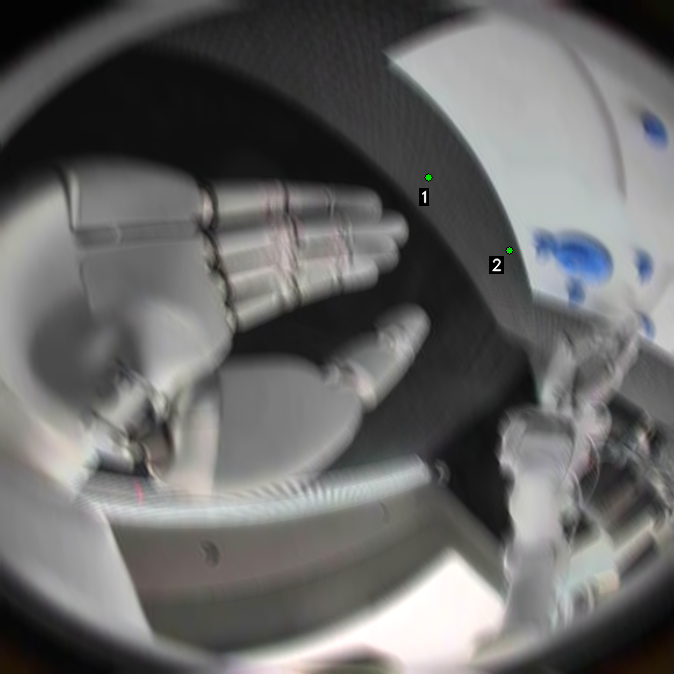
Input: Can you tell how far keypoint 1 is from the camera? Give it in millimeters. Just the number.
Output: 186
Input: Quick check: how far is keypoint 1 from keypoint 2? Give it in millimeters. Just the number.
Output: 147
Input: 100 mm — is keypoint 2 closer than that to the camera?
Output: No.
